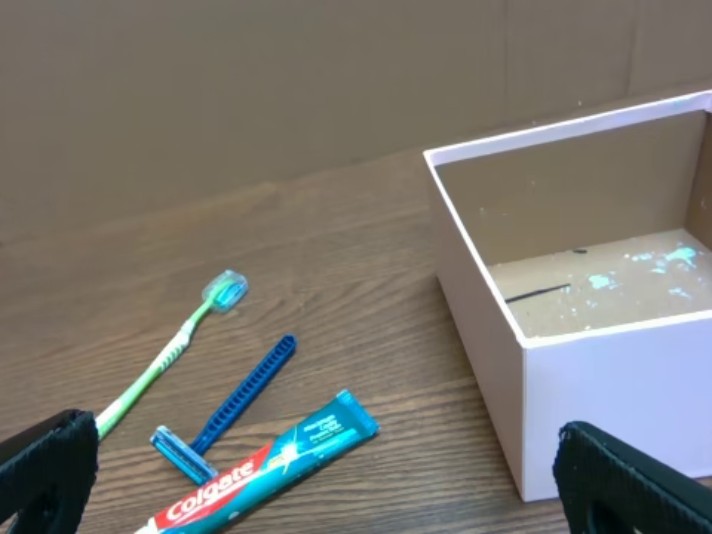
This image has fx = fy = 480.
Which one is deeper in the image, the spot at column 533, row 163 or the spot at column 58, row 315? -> The spot at column 58, row 315
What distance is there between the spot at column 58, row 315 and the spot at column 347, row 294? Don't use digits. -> Two hundred eighty-two millimetres
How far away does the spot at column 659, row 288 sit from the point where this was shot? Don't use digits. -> Three hundred twenty-three millimetres
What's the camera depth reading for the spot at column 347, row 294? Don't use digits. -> Three hundred eighty-two millimetres
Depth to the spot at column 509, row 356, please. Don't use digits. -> One hundred ninety-six millimetres
